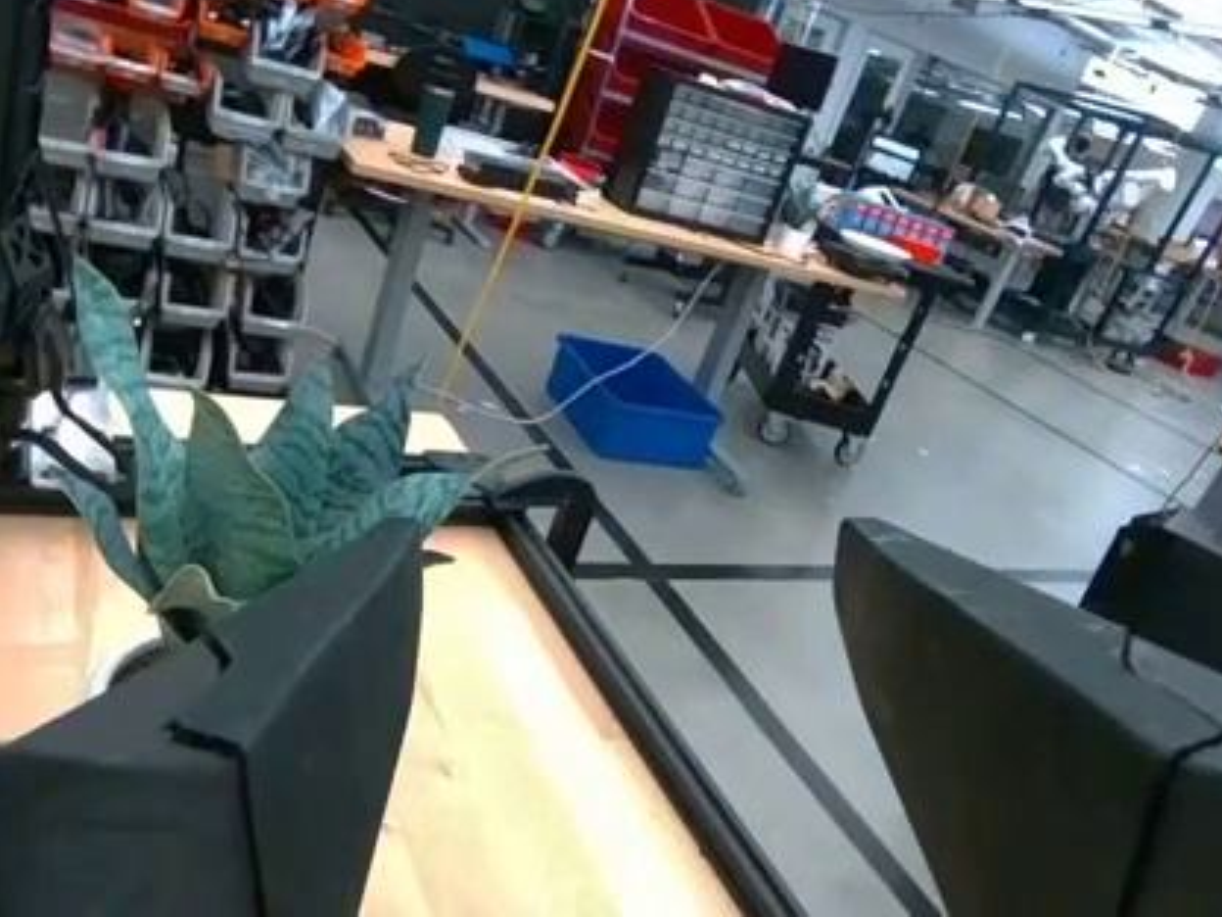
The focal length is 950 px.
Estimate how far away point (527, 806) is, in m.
0.49
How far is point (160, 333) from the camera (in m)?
2.15
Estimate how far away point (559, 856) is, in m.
0.47
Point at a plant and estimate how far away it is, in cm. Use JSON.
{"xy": [245, 509], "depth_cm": 33.6}
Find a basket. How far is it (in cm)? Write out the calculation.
Position in the image: (641, 418)
Edge pixels: (547, 384), (718, 427)
Apparent span = sqrt((718 - 547)^2 + (427 - 384)^2) = 176 px
Real span: about 56.4 cm
Distance from the camera = focal length * real span / apparent span = 950 * 56.4 / 176 = 304.4 cm
